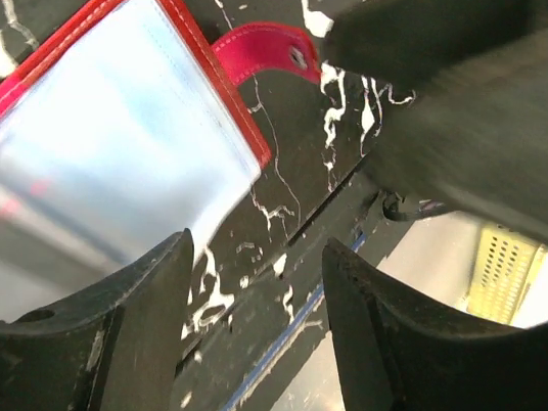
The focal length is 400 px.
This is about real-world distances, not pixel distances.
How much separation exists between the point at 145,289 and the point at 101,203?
2.26 inches

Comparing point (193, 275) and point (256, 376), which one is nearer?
point (193, 275)

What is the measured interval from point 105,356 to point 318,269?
9.23 inches

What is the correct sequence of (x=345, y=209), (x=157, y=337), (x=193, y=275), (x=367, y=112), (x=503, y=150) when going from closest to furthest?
(x=503, y=150) → (x=157, y=337) → (x=193, y=275) → (x=367, y=112) → (x=345, y=209)

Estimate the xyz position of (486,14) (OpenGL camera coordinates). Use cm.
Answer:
(5.6, 5.0, -10.5)

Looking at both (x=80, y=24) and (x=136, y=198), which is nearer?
(x=80, y=24)

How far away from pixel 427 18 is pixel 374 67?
0.02 m

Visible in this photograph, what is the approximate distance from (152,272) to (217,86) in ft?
0.28

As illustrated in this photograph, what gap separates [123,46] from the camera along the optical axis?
0.408 ft

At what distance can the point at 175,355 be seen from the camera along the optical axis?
0.405 ft

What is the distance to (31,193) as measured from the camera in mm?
118

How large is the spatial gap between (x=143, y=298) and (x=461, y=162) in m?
0.07

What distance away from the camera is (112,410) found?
73 mm

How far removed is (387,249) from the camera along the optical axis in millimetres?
381

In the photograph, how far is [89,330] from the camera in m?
0.06

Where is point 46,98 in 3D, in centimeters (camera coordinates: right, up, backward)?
(-6.7, 3.1, -11.4)

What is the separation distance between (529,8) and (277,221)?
0.16m

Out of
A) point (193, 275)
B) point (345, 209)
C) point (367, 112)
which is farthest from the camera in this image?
point (345, 209)

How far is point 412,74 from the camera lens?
4.48 inches

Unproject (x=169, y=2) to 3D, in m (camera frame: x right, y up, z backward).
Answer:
(-0.036, 0.069, -0.133)

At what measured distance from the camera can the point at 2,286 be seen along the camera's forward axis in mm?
120

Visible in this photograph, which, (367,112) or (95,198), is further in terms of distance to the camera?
(367,112)

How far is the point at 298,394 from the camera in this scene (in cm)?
34.1
